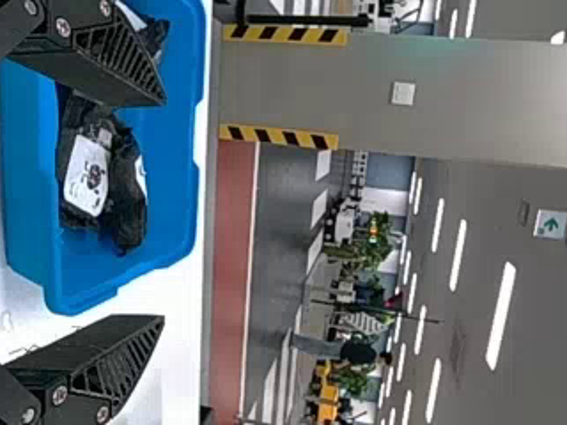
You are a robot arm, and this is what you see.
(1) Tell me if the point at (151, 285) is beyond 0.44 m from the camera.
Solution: Yes
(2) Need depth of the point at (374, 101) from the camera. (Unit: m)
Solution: About 2.30 m
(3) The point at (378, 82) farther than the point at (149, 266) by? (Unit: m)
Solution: About 1.84 m
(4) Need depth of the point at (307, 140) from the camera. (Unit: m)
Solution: About 2.44 m
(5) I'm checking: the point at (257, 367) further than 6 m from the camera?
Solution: No
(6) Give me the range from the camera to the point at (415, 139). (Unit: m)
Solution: About 2.27 m
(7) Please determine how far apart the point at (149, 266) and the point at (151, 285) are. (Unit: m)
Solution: About 0.16 m
